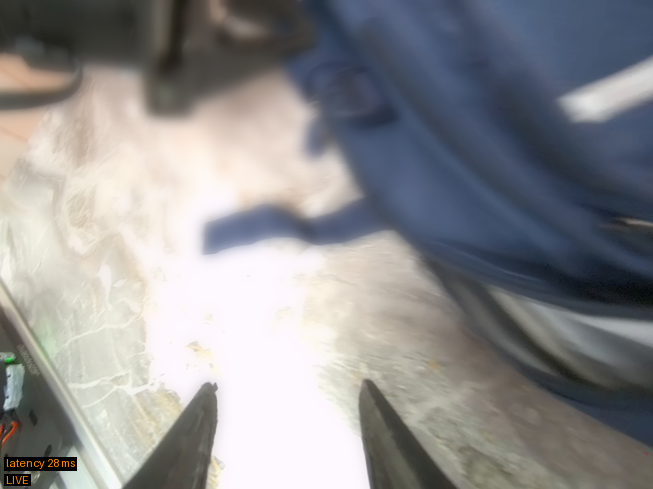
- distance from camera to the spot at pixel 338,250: 7.2 inches
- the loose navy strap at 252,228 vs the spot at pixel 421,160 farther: The loose navy strap at 252,228
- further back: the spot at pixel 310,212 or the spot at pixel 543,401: The spot at pixel 310,212
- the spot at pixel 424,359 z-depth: 6.2 inches
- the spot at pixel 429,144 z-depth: 5.4 inches
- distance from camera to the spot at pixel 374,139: 6.0 inches
